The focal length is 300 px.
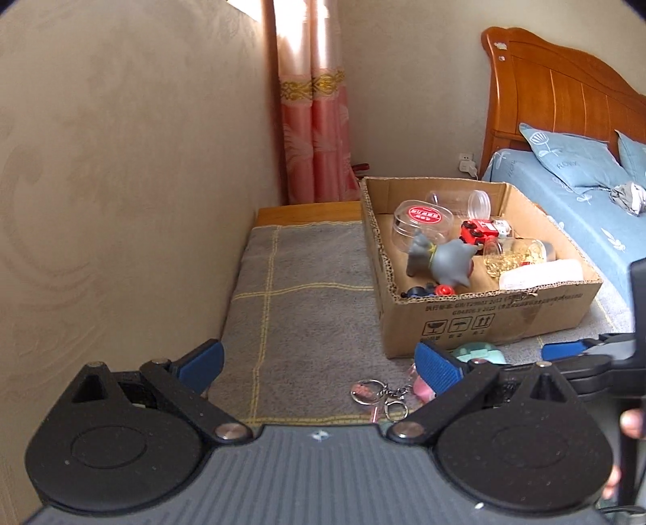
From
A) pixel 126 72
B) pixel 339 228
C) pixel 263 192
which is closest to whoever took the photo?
pixel 126 72

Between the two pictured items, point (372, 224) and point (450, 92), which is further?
point (450, 92)

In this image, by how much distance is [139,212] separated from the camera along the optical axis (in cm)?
16.6

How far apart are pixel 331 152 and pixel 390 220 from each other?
1.222 ft

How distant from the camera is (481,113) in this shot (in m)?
1.182

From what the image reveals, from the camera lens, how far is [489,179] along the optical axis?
1.192 m

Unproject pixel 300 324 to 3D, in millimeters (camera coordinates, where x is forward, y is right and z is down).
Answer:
(303, -19, 54)

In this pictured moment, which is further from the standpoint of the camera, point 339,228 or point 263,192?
point 263,192

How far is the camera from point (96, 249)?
12.4cm

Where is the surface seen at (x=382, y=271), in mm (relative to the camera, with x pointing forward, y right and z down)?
(253, 54, 0)

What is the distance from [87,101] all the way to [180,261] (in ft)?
0.486

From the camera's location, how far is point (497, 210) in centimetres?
43.2

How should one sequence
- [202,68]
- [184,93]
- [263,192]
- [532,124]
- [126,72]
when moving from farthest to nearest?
[532,124]
[263,192]
[202,68]
[184,93]
[126,72]

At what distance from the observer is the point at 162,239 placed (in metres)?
0.197

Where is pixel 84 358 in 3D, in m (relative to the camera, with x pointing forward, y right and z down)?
(0.107, -0.113, 0.042)

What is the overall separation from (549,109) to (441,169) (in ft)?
2.275

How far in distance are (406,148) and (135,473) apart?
4.977ft

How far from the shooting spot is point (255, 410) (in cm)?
23.5

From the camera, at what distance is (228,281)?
343 millimetres

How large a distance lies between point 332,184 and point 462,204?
16.49 inches

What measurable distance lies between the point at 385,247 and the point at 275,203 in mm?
392

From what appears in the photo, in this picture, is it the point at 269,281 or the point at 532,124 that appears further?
the point at 532,124

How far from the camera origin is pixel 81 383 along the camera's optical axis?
0.222 ft
